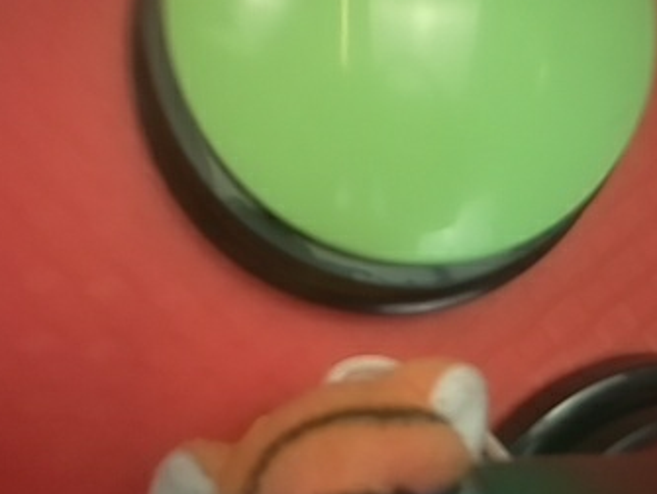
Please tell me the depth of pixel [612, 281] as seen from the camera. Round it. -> Depth: 5 in.
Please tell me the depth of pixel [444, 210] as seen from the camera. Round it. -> Depth: 4 in.
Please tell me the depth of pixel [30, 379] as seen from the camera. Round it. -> Depth: 5 in.
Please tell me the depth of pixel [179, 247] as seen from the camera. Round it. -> Depth: 5 in.
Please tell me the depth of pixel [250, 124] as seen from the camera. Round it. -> Depth: 4 in.
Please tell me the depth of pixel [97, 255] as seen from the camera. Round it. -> Depth: 5 in.
